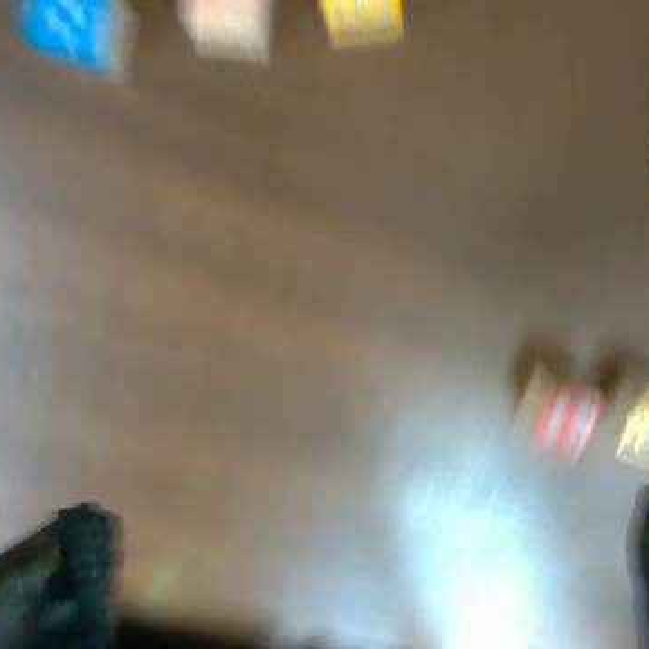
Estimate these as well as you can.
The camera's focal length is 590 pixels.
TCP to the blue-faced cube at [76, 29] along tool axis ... 19.3 cm
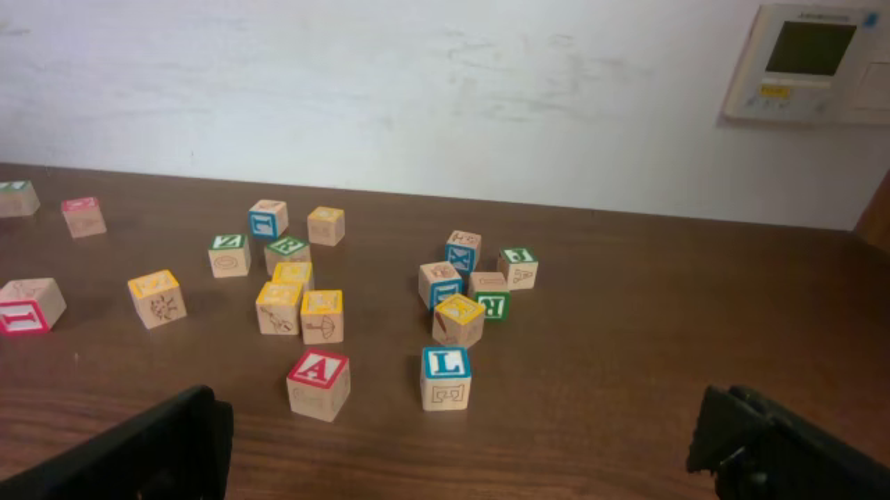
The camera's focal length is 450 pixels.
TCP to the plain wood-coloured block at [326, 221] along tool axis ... 37.5 cm
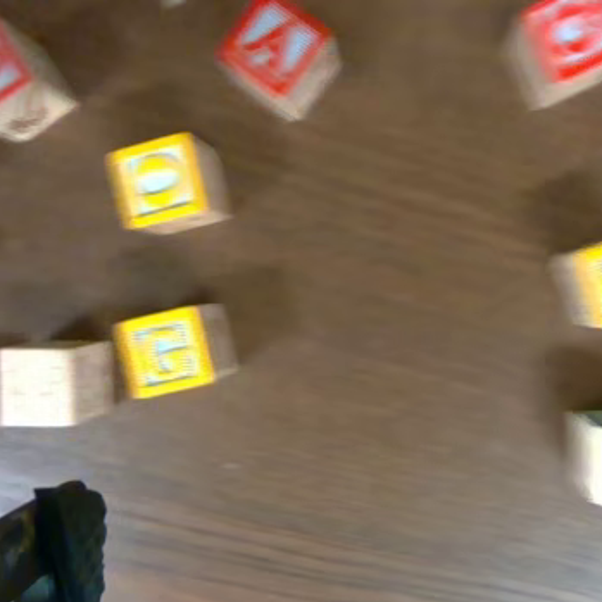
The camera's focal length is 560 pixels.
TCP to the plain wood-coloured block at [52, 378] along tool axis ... 11.2 cm
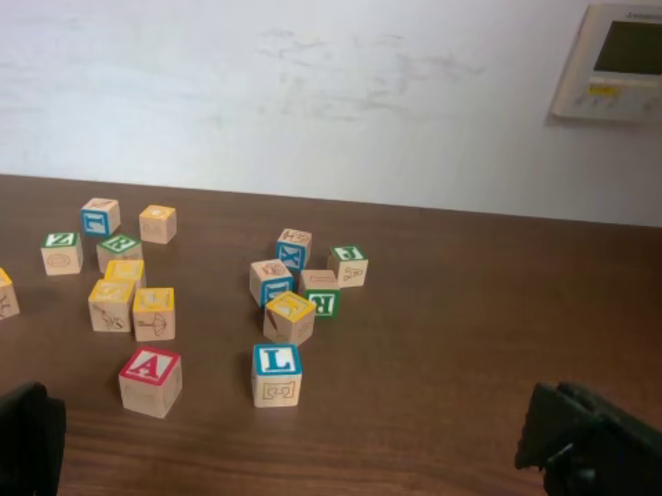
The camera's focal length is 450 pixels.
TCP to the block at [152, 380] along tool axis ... 14.6 cm
